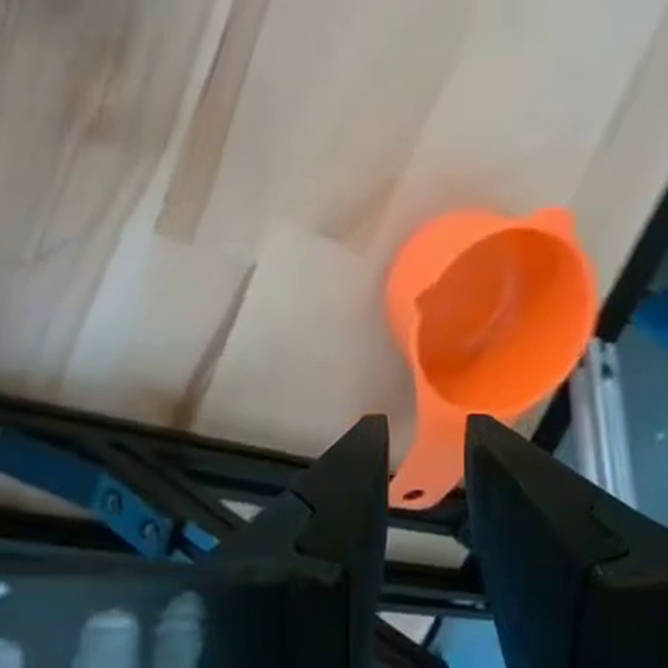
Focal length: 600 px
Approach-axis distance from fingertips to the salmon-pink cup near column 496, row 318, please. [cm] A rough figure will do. 19 cm
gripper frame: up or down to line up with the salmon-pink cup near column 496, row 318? down
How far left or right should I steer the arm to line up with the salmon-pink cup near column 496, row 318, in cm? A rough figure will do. 5 cm right
